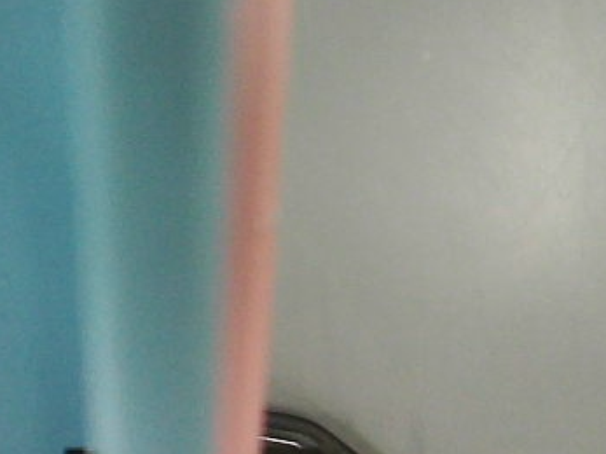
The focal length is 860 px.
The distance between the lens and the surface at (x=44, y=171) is 171 mm.
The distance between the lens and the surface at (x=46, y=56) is 169 mm.
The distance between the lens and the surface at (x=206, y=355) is 142 mm.
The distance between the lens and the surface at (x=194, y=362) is 129 mm.
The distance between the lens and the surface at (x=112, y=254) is 173 mm.
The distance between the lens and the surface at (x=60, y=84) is 171 mm.
